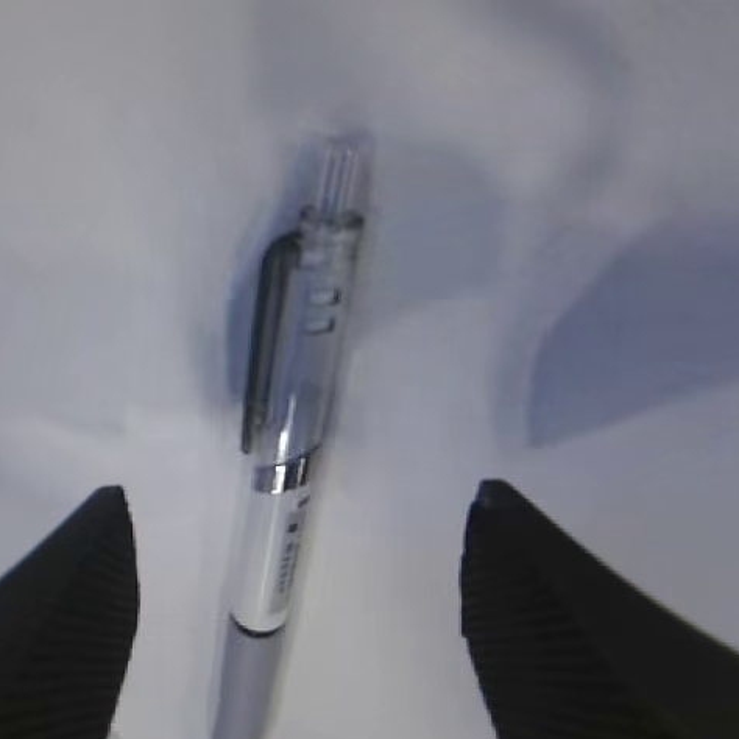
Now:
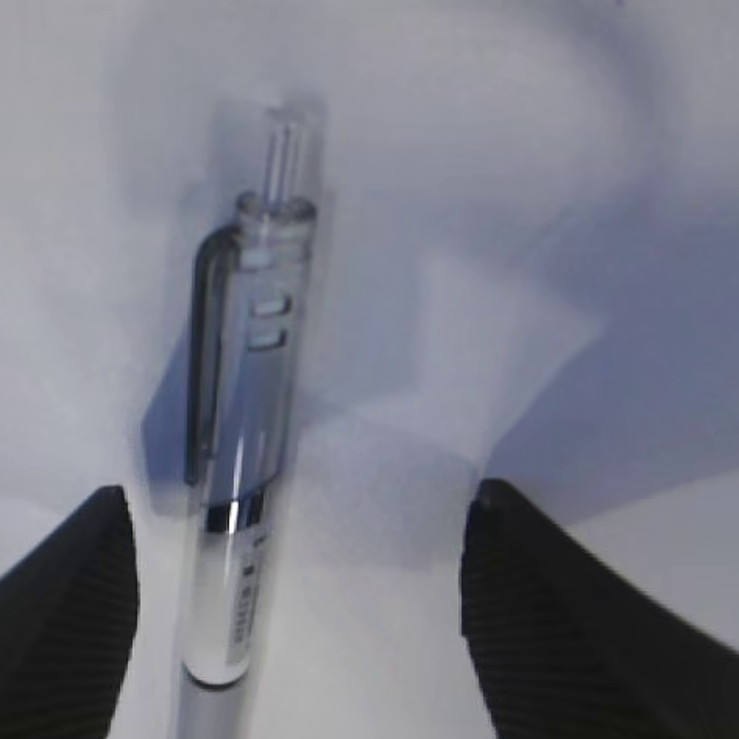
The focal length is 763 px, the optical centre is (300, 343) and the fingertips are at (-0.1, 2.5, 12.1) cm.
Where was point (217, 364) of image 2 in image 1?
[275, 346]
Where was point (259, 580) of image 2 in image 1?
[301, 538]
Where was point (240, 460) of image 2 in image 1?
[290, 428]
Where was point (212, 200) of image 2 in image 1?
[278, 210]
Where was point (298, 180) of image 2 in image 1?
[350, 195]
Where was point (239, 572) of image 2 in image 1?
[283, 529]
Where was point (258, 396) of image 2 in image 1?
[308, 374]
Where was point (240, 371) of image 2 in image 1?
[295, 351]
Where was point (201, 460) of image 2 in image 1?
[255, 433]
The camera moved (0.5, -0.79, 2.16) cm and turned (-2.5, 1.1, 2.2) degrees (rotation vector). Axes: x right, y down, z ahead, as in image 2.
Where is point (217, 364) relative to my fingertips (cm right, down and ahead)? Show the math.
Match in image 1: (275, 346)
Lens distortion: small
Corrected for the turn = (275, 346) rotated by (2.5, -1.1, -2.2) degrees = (260, 314)
Shift in y = 314 - 364 = -50 px
Pixels from centre = 314 - 343 = -29 px
Depth = (focal length * move down - pixels from centre * move ahead) / shift = (763 * (-0.79) - (-29) * 2.16) / (-50) = (-602.77 - (-62.64)) / (-50) = -540.13 / (-50) = 10.8 cm
Right of the camera = (x - centre x) * depth / focal length = (217 - 300) * 10.8 / 763 = -1.2 cm
Down from the camera = (y - centre y) * depth / focal length = (364 - 343) * 10.8 / 763 = 0.3 cm
Offset = (right, down, depth) - fingertips = (-1.2, 0.3, 10.8) - (-0.1, 2.5, 12.1) = (-1.1, -2.2, -1.3) cm
Would the fingertips close on that exact spot? no
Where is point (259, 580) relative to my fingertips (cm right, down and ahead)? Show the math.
Match in image 1: (301, 538)
Lens distortion: small
Corrected for the turn = (301, 538) rotated by (2.5, -1.1, -2.2) degrees = (293, 503)
Shift in y = 503 - 580 = -77 px
Pixels from centre = 503 - 343 = 160 px
Depth = (focal length * move down - pixels from centre * move ahead) / shift = (763 * (-0.79) - 160 * 2.16) / (-77) = (-602.77 - 345.6) / (-77) = -948.37 / (-77) = 12.3 cm
Right of the camera = (x - centre x) * depth / focal length = (259 - 300) * 12.3 / 763 = -0.7 cm
Down from the camera = (y - centre y) * depth / focal length = (580 - 343) * 12.3 / 763 = 3.8 cm
Offset = (right, down, depth) - fingertips = (-0.7, 3.8, 12.3) - (-0.1, 2.5, 12.1) = (-0.6, 1.3, 0.2) cm
Would the fingertips close on that exact spot? maybe
